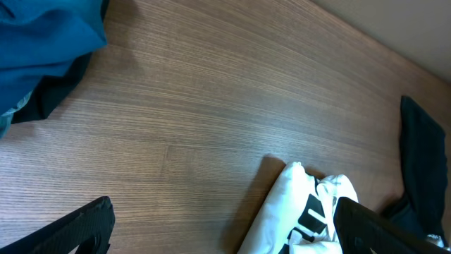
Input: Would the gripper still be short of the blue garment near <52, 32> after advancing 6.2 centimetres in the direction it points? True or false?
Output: true
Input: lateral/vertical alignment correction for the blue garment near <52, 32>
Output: You'd go 12.0 centimetres to the left and 6.3 centimetres up.
